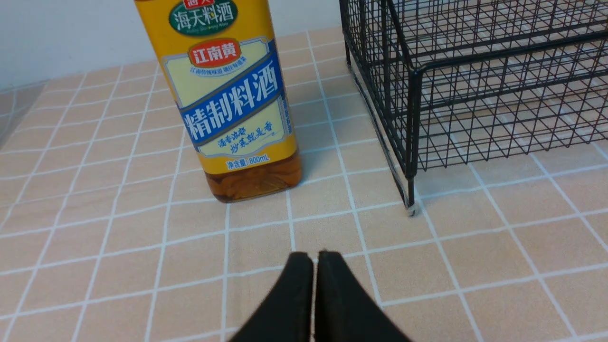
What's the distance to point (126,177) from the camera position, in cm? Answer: Approximately 41.7 cm.
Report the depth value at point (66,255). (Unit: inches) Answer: Approximately 13.9 in.
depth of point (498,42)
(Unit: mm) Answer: Approximately 479 mm.
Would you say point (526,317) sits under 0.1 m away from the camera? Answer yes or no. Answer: No.
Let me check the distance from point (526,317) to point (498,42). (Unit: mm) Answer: Approximately 329 mm.
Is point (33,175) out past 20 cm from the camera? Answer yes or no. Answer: Yes.
